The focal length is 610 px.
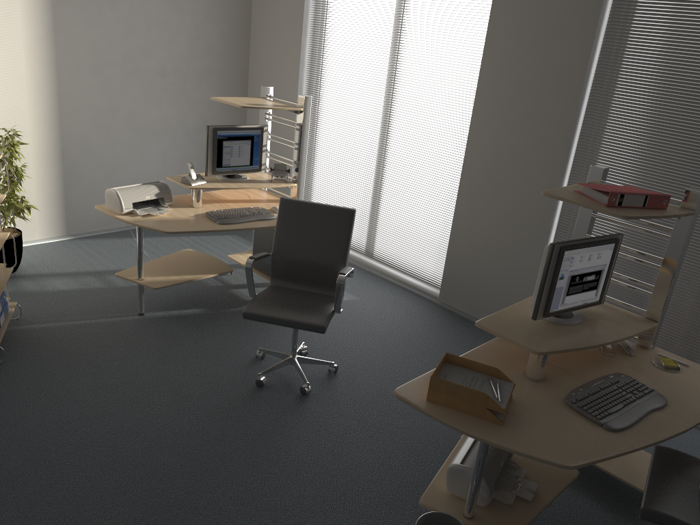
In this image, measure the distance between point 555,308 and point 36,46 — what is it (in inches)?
176

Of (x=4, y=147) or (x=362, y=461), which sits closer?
(x=362, y=461)

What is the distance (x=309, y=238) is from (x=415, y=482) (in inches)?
61.5

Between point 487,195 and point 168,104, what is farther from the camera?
point 168,104

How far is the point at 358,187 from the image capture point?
5625mm

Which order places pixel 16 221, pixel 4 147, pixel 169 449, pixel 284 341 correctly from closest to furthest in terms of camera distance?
pixel 169 449
pixel 284 341
pixel 4 147
pixel 16 221

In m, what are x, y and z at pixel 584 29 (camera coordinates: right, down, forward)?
(1.50, -1.49, 3.86)

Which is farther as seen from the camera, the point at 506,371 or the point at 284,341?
the point at 284,341

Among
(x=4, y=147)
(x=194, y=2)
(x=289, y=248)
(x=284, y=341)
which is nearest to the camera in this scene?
(x=289, y=248)

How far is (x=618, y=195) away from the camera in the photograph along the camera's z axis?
2693mm

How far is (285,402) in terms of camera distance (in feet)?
11.7

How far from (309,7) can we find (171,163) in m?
2.01

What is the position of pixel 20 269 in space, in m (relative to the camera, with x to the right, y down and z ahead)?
(-2.63, 0.06, 4.84)

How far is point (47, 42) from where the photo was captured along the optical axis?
4.90 m

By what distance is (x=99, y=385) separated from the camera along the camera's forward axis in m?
3.52

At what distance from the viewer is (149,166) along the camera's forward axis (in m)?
5.90

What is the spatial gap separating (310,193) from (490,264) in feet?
7.21

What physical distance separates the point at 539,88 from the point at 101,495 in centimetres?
359

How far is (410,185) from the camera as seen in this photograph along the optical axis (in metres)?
5.18

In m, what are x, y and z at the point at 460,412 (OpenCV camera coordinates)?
(0.44, 0.59, 2.40)

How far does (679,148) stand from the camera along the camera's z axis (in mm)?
3666

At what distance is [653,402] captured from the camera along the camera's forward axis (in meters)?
2.59

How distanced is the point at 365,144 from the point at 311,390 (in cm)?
271
